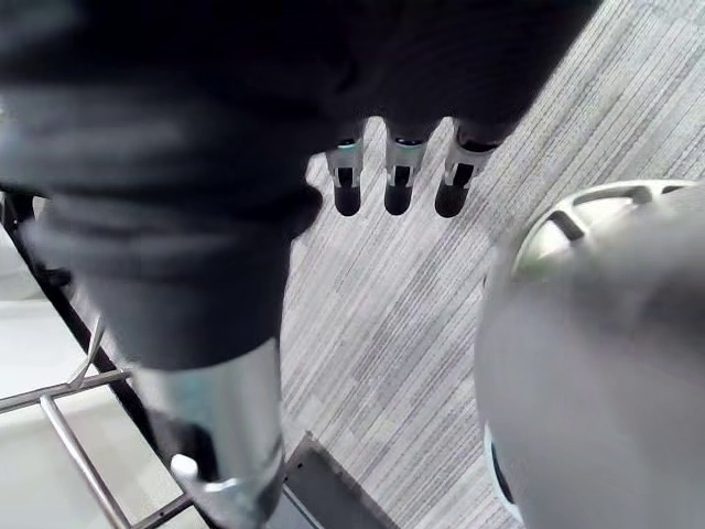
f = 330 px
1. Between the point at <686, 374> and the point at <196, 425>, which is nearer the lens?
point at <196, 425>
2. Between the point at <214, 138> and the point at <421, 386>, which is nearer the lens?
point at <214, 138>
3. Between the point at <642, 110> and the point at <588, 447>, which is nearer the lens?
point at <588, 447>
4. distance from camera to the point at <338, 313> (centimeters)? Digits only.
69.6
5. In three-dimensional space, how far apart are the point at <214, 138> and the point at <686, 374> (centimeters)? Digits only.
19.4
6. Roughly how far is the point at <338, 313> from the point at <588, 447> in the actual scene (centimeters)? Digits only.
55.6
